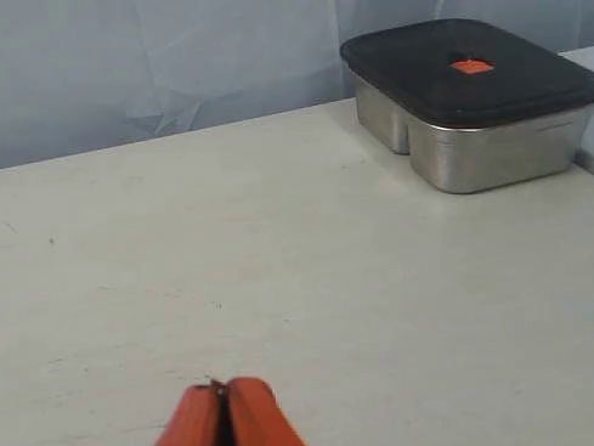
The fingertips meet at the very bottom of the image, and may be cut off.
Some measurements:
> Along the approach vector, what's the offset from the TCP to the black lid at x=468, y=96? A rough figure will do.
The black lid at x=468, y=96: 36 centimetres.
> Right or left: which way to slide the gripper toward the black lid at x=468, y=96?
right
